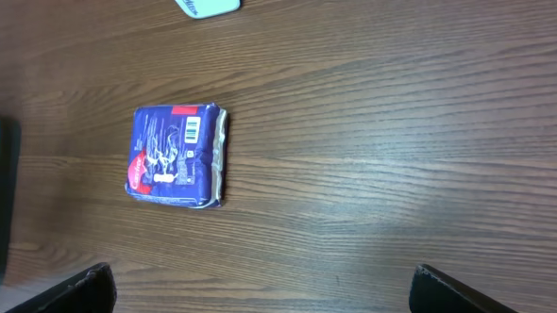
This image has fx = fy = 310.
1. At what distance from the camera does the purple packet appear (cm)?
I'd estimate 38.3 centimeters.
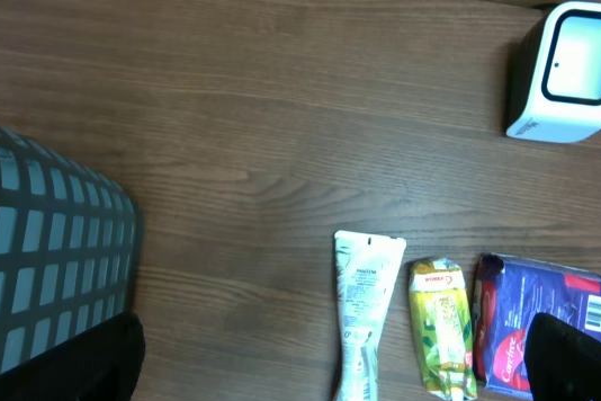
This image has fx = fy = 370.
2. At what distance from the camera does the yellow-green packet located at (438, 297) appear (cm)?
I'd estimate 36.5 centimeters.
